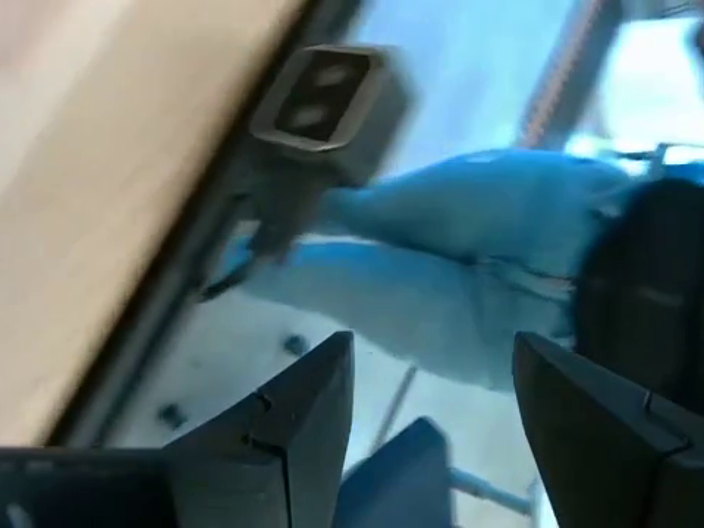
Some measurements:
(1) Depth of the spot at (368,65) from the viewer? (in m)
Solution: 0.177
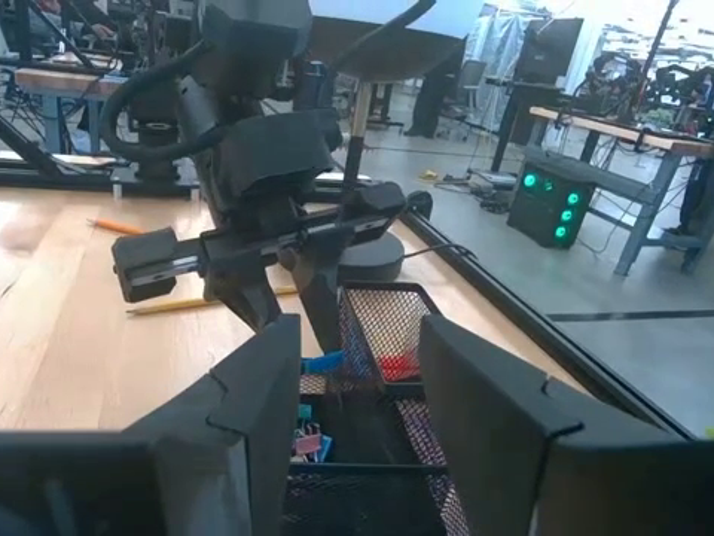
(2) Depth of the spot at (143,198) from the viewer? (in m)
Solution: 0.659
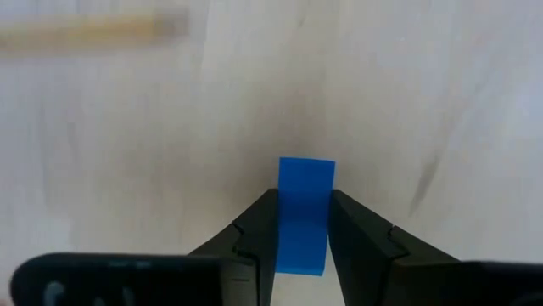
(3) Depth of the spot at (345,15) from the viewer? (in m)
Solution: 0.105
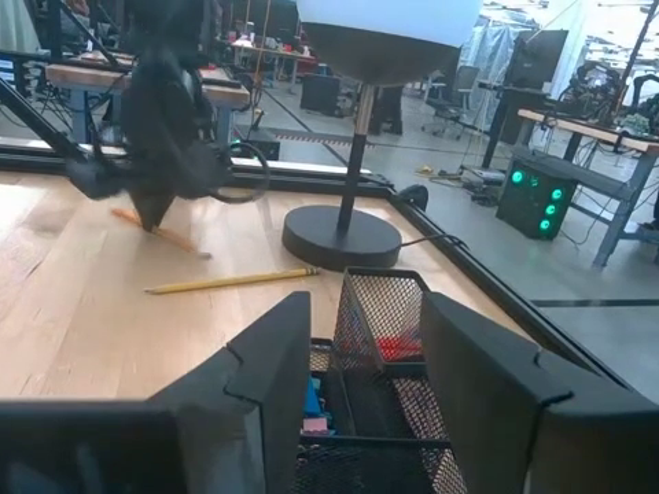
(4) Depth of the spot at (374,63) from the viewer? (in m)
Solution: 0.450
